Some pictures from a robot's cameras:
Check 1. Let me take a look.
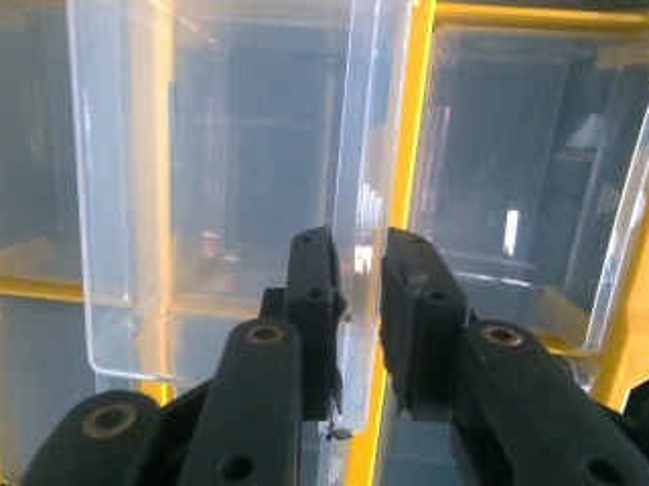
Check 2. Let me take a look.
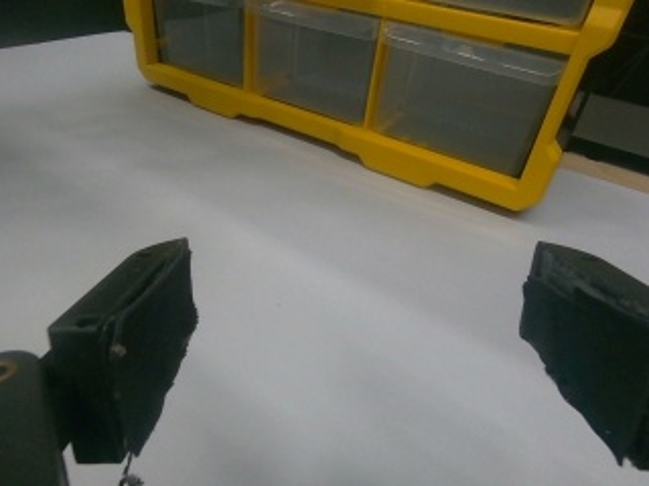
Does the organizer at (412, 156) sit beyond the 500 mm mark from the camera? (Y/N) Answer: N
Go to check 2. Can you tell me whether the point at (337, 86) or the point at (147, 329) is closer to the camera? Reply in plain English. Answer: The point at (147, 329) is closer to the camera.
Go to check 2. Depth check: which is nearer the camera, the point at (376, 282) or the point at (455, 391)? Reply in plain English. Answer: I'd say the point at (455, 391).
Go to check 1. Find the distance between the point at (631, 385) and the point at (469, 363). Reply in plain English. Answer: Just about 145 mm.
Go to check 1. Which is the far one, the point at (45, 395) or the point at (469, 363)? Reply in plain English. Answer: The point at (45, 395), it's more distant.
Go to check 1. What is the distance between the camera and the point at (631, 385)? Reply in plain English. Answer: That's 170 mm.
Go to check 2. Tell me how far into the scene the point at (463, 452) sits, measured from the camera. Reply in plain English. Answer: 167 mm or so.
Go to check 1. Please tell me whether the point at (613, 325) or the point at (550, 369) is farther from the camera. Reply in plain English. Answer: That's the point at (613, 325).
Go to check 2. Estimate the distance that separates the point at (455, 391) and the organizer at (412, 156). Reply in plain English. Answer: Looks like 183 mm.
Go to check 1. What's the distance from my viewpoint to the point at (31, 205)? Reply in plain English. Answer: 183 mm from the camera.
